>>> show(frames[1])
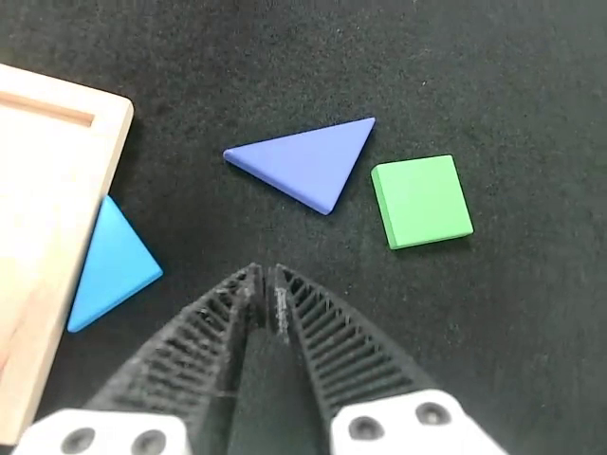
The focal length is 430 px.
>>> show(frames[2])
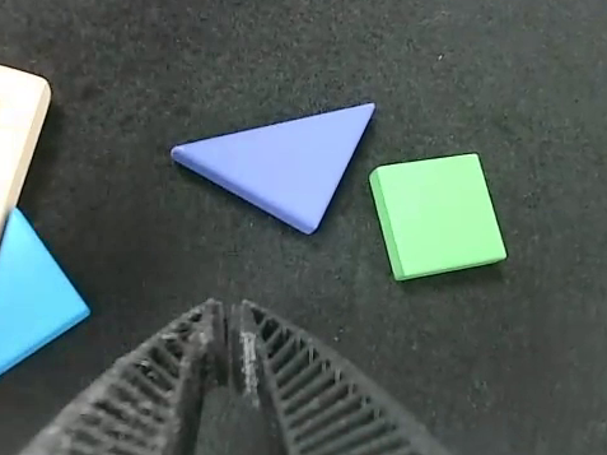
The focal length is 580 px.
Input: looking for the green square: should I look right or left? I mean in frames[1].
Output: Right.
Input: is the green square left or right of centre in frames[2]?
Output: Right.
